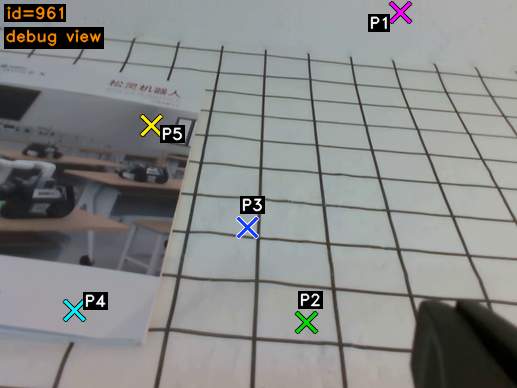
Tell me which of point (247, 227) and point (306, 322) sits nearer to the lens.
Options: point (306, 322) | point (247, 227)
point (306, 322)
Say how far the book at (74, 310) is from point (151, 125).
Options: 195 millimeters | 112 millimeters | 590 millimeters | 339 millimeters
195 millimeters
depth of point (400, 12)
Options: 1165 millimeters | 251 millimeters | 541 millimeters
541 millimeters
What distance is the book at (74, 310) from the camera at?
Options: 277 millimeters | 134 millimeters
277 millimeters
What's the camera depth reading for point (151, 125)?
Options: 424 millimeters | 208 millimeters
424 millimeters
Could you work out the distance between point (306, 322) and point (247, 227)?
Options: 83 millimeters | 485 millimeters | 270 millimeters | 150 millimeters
83 millimeters
